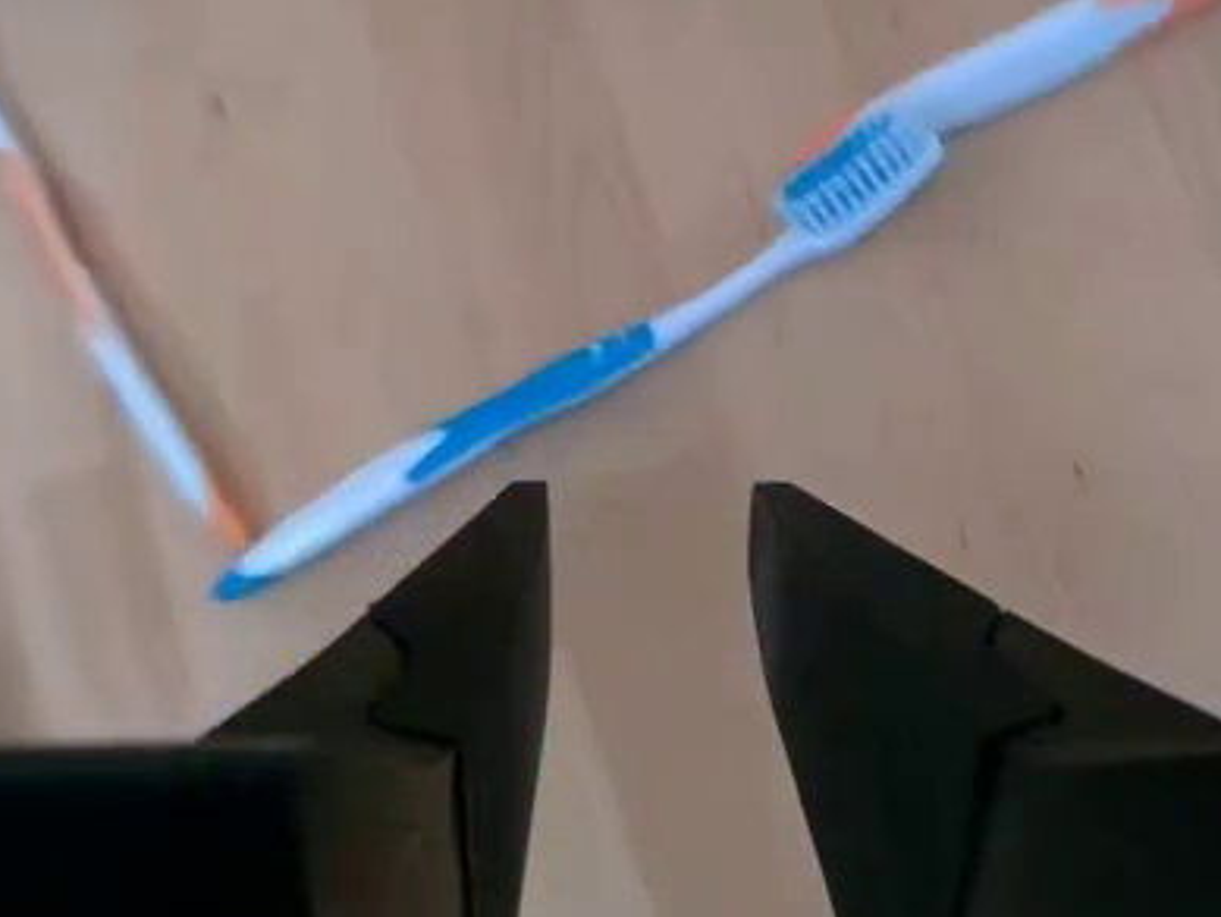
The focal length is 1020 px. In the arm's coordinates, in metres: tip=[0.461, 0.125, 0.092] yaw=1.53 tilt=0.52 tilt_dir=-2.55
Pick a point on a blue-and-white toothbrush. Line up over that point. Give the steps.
Blue-and-white toothbrush: at (839, 199)
Going straight down, the gripper lands at: (776, 471)
Offset right in the picture ≈ 0.014 m
Offset up in the picture ≈ 0.051 m
Picture right, in the arm's axes = (cos(yaw), sin(yaw)) = (cos(1.53), sin(1.53)) = (0.041, 0.999)
Picture up, in the arm's axes = (-sin(yaw), cos(yaw)) = (-0.999, 0.041)
Move = offset right × picture right + offset up × picture up = 0.014 × (0.041, 0.999) + 0.051 × (-0.999, 0.041) = (-0.050, 0.016) m
Goal = tip + move = (0.461, 0.125) + (-0.050, 0.016) = (0.411, 0.141) m
Length of the move = √((-0.050)² + 0.016²) = 0.052 m
Lined up already (within 0.02 m)? 0.052 ≥ 0.02, so no
